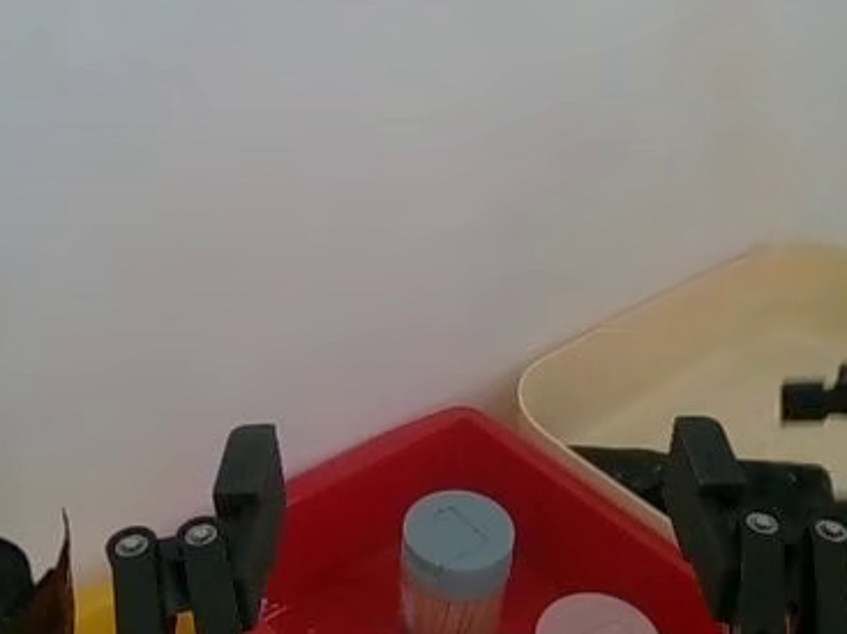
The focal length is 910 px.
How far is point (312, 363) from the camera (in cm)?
43.6
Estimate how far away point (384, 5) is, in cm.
38.1
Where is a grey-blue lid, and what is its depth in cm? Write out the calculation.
Pixel: (455, 531)
Edges: (405, 546), (513, 546)
Apparent span = 513 - 405 = 108 px
Physical span ≈ 4.8 cm
Depth = focal length * physical span / apparent span = 910 * 4.8 / 108 = 40.4 cm
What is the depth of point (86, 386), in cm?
35.2
